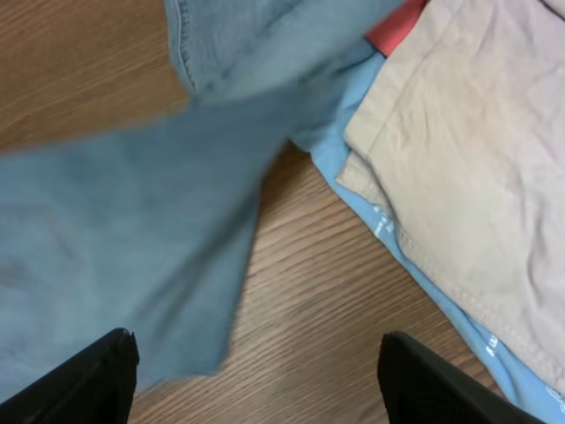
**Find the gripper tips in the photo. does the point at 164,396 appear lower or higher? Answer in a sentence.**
In the photo, the point at 164,396 appears lower than the gripper tips.

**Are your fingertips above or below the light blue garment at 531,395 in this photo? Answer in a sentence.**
In the photo, the fingertips are above the light blue garment at 531,395.

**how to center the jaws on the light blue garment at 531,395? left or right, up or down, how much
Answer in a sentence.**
Jog 0.202 m right and 0.168 m down.

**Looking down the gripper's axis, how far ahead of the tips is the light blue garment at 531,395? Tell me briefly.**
Close to 0.127 m.

